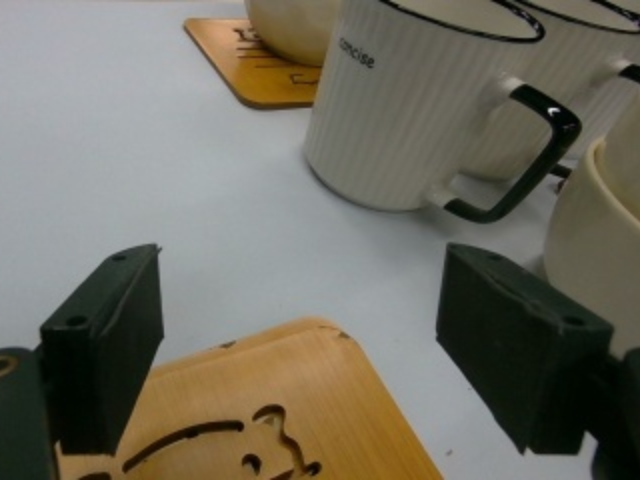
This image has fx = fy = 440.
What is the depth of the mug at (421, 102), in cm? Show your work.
Real size ≈ 11.1 cm
Edge pixels: (319, 90), (579, 122)
Apparent size = sqrt((579 - 319)^2 + (122 - 90)^2) = 262 px
Depth = focal length * real size / apparent size = 440 * 11.1 / 262 = 18.6 cm
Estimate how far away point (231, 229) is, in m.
0.20
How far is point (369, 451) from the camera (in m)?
0.13
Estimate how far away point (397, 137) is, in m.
0.20
